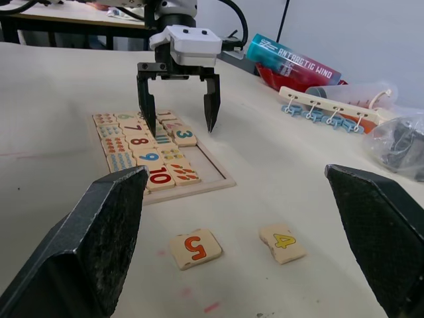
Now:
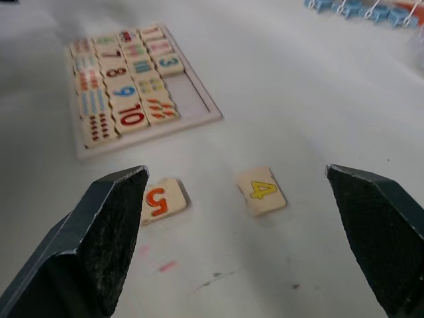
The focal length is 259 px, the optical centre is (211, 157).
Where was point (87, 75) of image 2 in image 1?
[112, 140]
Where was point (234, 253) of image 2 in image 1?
[271, 294]
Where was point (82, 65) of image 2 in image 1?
[107, 132]
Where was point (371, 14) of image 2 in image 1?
[331, 121]
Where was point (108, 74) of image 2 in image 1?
[132, 142]
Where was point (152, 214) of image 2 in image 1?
[192, 258]
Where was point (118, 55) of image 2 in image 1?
[139, 129]
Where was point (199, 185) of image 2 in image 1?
[229, 236]
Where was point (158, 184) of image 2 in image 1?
[193, 233]
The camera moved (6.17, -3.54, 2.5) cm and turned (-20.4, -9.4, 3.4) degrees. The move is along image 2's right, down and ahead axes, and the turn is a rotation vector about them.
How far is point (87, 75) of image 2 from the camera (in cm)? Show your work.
In image 1: (112, 140)
Lens distortion: small
With the camera's turn undone = (112, 140) rotated by (20.4, 9.4, -3.4) degrees = (149, 49)
Parallax in x = 149 - 87 = 62 px
Pixels from centre = 149 - 211 = -62 px
Depth = (focal length * move right - pixels from centre * move ahead) / parallax = (259 * 6.17 - (-62) * 2.5) / 62 = (1598.03 - (-155)) / 62 = 1753.03 / 62 = 28.3 cm
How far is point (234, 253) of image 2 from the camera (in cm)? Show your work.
In image 1: (271, 294)
Lens distortion: small
With the camera's turn undone = (271, 294) rotated by (20.4, 9.4, -3.4) degrees = (314, 190)
Parallax in x = 314 - 234 = 80 px
Pixels from centre = 314 - 211 = 103 px
Depth = (focal length * move right - pixels from centre * move ahead) / parallax = (259 * 6.17 - 103 * 2.5) / 80 = (1598.03 - 257.5) / 80 = 1340.53 / 80 = 16.8 cm
